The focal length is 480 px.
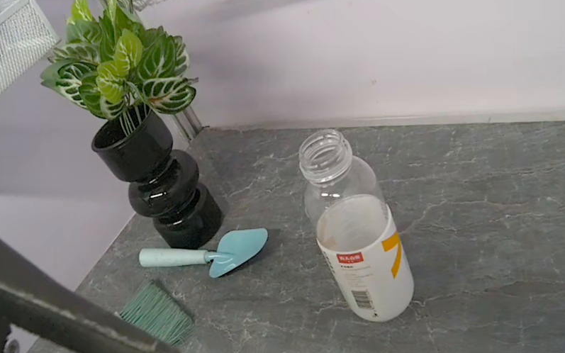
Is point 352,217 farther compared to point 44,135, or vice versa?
point 44,135

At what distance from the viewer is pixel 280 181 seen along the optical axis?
0.691 m

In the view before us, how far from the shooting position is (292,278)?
1.791 feet

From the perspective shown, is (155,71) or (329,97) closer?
(155,71)

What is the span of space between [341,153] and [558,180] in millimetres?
265

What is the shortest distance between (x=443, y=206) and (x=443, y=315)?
133 mm

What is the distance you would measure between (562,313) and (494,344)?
5.8 centimetres

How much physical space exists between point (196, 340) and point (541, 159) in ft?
1.364

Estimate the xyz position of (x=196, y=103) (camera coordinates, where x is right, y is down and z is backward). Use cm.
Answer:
(-16.4, -12.2, -91.1)

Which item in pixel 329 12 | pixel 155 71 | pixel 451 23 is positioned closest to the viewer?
pixel 155 71

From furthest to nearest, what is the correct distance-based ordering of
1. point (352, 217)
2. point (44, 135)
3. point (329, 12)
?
point (44, 135), point (329, 12), point (352, 217)

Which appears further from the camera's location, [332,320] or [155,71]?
[155,71]

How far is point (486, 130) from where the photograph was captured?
0.595 metres

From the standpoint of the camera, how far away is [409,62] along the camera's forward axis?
632mm

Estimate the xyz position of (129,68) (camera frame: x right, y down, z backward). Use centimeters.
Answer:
(-15.6, -9.9, -49.0)

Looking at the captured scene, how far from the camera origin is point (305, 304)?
0.510 meters

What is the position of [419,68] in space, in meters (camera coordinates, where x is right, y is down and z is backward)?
(0.166, -0.119, -0.630)

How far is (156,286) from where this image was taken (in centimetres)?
61.7

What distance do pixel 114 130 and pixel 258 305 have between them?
0.290 m

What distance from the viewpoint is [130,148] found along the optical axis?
0.563 m

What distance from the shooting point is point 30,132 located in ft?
2.276

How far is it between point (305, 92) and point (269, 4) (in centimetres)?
12.7

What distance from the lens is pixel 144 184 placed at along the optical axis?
597 mm
